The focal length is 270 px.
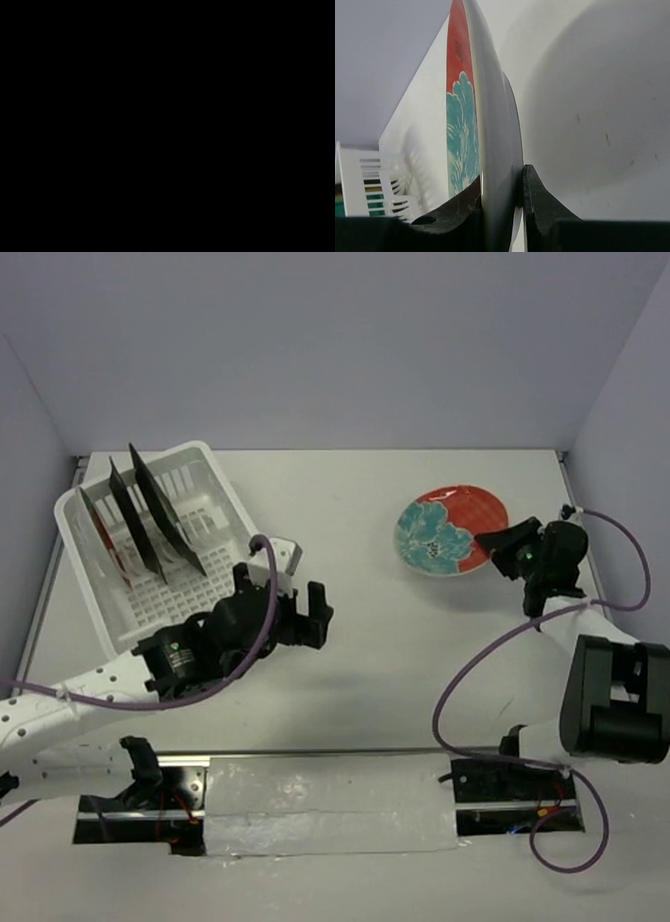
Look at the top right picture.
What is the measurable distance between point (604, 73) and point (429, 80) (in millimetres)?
415

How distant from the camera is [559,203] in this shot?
3.50 inches

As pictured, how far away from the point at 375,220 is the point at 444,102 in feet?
1.584

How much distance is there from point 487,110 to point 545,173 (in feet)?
0.638

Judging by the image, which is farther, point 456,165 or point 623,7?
point 456,165

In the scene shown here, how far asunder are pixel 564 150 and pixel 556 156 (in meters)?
0.012

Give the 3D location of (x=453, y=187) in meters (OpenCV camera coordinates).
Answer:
(-0.050, 0.063, 0.281)

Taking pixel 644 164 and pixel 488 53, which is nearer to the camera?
pixel 488 53

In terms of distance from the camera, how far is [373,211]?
512 millimetres

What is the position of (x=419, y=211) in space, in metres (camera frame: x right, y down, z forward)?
(-0.173, 0.178, 0.572)

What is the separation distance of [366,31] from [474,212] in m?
0.518

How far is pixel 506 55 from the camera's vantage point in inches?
13.80

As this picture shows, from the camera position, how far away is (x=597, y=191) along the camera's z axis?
231 mm

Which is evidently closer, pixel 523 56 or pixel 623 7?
pixel 623 7

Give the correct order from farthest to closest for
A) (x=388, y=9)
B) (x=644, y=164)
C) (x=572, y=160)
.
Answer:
(x=388, y=9)
(x=572, y=160)
(x=644, y=164)

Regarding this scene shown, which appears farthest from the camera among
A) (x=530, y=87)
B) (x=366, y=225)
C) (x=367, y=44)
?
(x=367, y=44)

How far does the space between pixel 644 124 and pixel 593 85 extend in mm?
59

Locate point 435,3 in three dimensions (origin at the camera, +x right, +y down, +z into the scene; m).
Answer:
(-0.113, -0.207, 0.475)

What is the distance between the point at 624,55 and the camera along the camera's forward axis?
8.46 inches

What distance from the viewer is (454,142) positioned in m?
0.267

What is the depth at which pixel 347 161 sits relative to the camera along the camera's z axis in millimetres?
566

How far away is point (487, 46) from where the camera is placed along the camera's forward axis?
122mm

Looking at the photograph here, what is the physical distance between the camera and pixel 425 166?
1.897 ft
